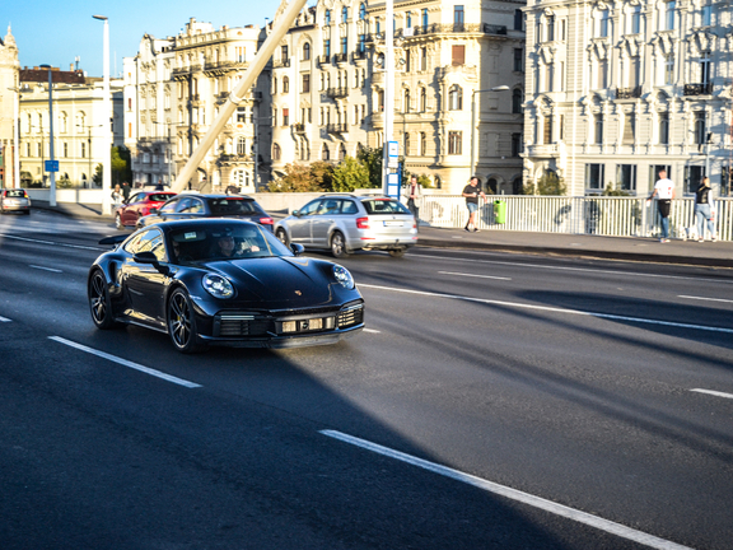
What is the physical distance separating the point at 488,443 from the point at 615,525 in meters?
1.63

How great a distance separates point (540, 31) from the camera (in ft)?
229

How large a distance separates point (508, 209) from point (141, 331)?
24.0 meters

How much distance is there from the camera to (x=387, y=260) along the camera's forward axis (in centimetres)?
2291

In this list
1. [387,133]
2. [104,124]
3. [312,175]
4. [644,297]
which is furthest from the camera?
[312,175]

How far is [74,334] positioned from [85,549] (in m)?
7.05

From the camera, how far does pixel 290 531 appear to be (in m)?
4.97

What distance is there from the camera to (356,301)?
10.2 m

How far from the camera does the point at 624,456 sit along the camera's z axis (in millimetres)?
6244

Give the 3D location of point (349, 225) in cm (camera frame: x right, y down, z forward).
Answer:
(-41, -116, 2320)

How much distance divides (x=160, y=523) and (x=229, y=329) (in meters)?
4.49

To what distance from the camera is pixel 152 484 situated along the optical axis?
577 cm

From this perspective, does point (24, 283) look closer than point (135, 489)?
No

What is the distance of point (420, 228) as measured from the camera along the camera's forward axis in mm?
36029

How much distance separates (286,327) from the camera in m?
9.53

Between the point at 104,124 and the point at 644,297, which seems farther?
the point at 104,124

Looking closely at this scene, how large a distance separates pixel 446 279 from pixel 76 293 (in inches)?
256

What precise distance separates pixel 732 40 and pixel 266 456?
58384mm

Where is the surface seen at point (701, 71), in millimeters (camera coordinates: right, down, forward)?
(20507, -12413, 60005)

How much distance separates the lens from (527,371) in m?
9.06

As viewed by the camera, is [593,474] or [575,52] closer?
[593,474]

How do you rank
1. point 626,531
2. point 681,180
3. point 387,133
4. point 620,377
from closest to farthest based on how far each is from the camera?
point 626,531
point 620,377
point 387,133
point 681,180

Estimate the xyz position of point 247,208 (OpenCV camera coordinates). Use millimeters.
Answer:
(-2884, -1620, 23801)
